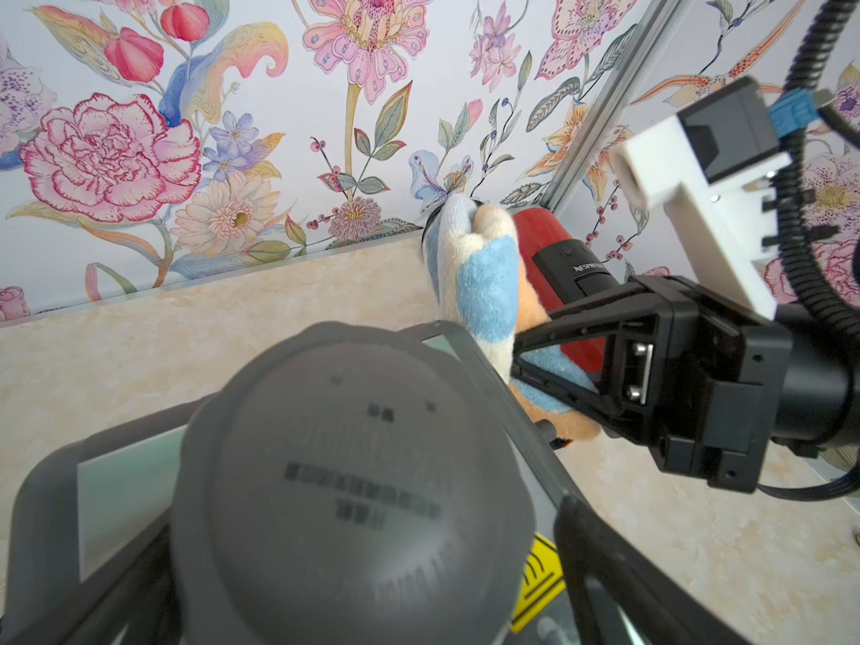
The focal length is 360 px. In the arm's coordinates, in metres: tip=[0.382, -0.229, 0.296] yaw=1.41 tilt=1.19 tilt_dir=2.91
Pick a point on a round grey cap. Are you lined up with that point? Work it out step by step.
Round grey cap: pixel (348, 490)
Going straight down, the gripper lands at: (380, 519)
Offset right in the picture ≈ -0.012 m
Offset up in the picture ≈ -0.005 m (measured in the arm's xy plane; from this camera angle, the point appears above the landing spot)
Picture right, in the arm's axes = (cos(yaw), sin(yaw)) = (cos(1.41), sin(1.41)) = (0.160, 0.987)
Picture up, in the arm's axes = (-sin(yaw), cos(yaw)) = (-0.987, 0.160)
Move = offset right × picture right + offset up × picture up = -0.012 × (0.160, 0.987) + (-0.005) × (-0.987, 0.160) = (0.003, -0.013) m
New position = tip + move = (0.382, -0.229) + (0.003, -0.013) = (0.385, -0.242) m
Length of the move = √(0.003² + (-0.013)²) = 0.013 m
Lined up (within 0.02 m)? 0.013 < 0.02, so yes
